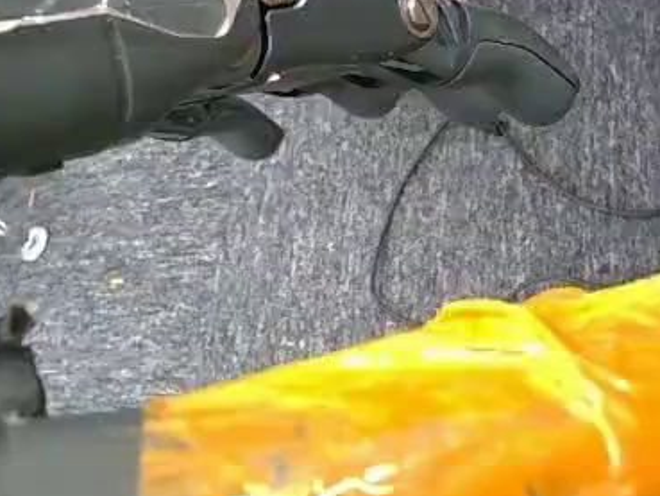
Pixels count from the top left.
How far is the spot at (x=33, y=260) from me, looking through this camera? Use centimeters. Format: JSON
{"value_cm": 94.6}

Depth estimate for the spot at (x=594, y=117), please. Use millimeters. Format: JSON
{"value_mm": 685}

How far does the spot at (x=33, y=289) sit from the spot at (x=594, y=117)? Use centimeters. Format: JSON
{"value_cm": 65.3}

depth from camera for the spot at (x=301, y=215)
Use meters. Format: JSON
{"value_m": 0.799}

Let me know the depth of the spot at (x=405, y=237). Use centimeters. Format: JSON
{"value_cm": 73.2}

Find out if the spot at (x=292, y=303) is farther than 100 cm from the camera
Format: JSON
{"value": false}

